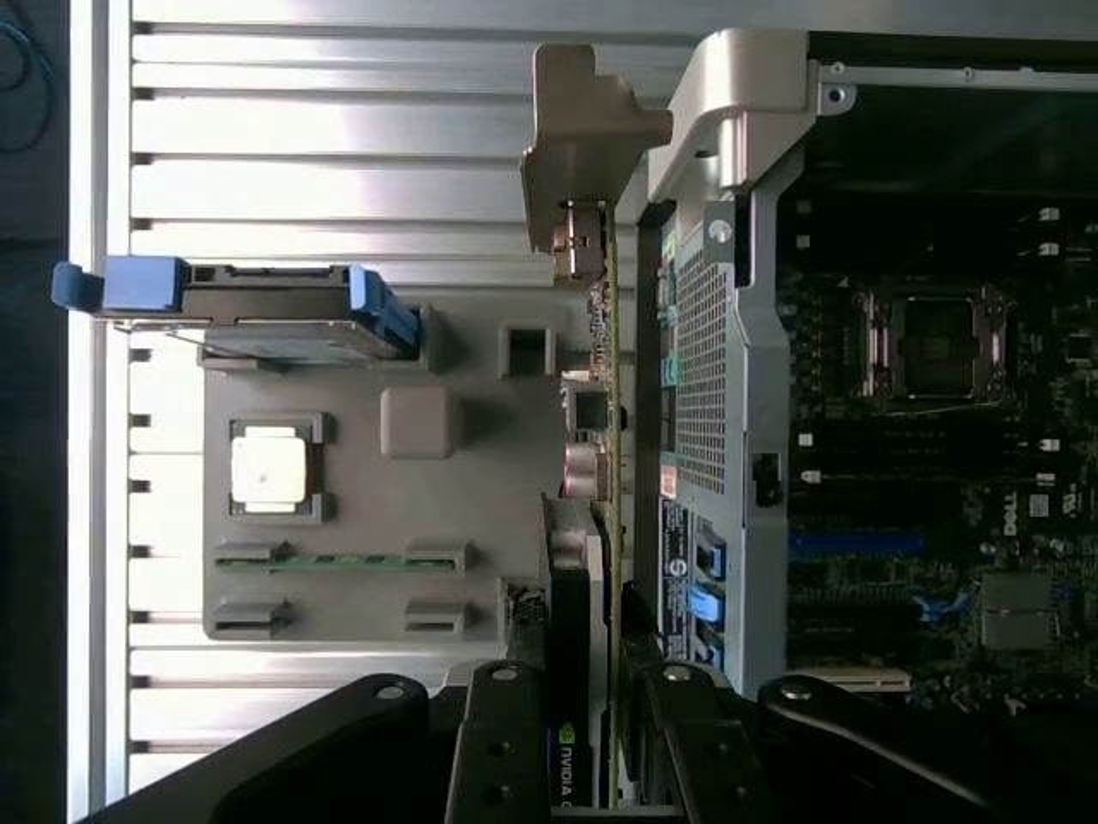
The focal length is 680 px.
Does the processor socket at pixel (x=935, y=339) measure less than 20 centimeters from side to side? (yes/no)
yes
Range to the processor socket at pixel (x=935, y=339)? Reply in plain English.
In camera coordinates, the processor socket at pixel (x=935, y=339) has a depth of 40.1 centimeters.
